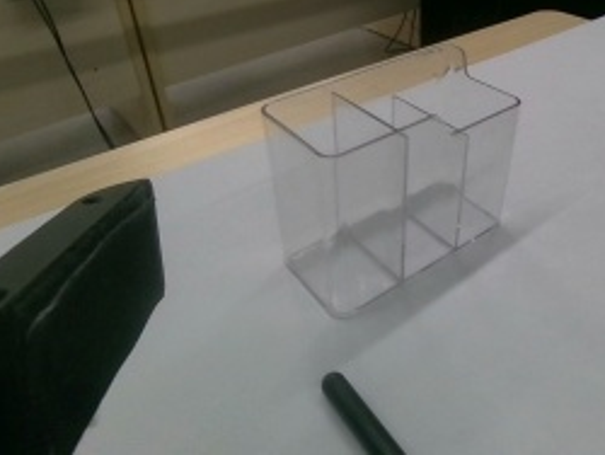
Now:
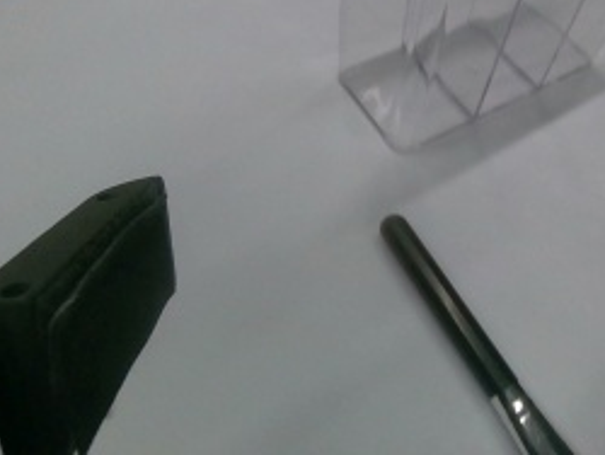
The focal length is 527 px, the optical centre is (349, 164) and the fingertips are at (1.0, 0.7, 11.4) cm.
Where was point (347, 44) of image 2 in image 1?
[288, 235]
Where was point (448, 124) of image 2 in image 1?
[380, 289]
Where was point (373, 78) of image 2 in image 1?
[313, 259]
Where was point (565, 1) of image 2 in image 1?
[448, 178]
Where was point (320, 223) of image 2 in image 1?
[269, 390]
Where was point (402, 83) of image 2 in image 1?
[335, 260]
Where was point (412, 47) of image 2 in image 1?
[337, 230]
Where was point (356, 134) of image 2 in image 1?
[302, 307]
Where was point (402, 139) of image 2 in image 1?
[340, 306]
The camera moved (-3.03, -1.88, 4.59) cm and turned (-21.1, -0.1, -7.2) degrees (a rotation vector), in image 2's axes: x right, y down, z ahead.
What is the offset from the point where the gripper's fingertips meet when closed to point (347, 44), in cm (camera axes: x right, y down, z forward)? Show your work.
Same point in image 1: (288, 235)
Lens distortion: small
Without the rotation = (288, 235) rotated by (21.1, 0.1, 7.2) degrees = (292, 30)
Shift in x = 292 - 347 = -55 px
Pixels from centre = 292 - 349 = -57 px
Depth = (focal length * move right - pixels from centre * move ahead) / shift = (527 * (-3.03) - (-57) * 4.59) / (-55) = (-1596.81 - (-261.63)) / (-55) = -1335.18 / (-55) = 24.3 cm
Right of the camera = (x - centre x) * depth / focal length = (347 - 349) * 24.3 / 527 = -0.1 cm
Down from the camera = (y - centre y) * depth / focal length = (44 - 164) * 24.3 / 527 = -5.5 cm
From the fingertips = (right, down, depth) - fingertips = (-0.1, -5.5, 24.3) - (1.0, 0.7, 11.4) = (-1.1, -6.2, 12.9) cm
Between the fingers? no
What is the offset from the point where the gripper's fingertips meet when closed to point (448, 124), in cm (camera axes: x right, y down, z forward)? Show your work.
Same point in image 1: (380, 289)
Lens distortion: small
Without the rotation = (380, 289) rotated by (21.1, 0.1, 7.2) degrees = (377, 96)
Shift in x = 377 - 448 = -71 px
Pixels from centre = 377 - 349 = 28 px
Depth = (focal length * move right - pixels from centre * move ahead) / shift = (527 * (-3.03) - 28 * 4.59) / (-71) = (-1596.81 - 128.52) / (-71) = -1725.33 / (-71) = 24.3 cm
Right of the camera = (x - centre x) * depth / focal length = (448 - 349) * 24.3 / 527 = 4.6 cm
Down from the camera = (y - centre y) * depth / focal length = (124 - 164) * 24.3 / 527 = -1.8 cm
From the fingertips = (right, down, depth) - fingertips = (4.6, -1.8, 24.3) - (1.0, 0.7, 11.4) = (3.6, -2.5, 12.9) cm
Between the fingers? no
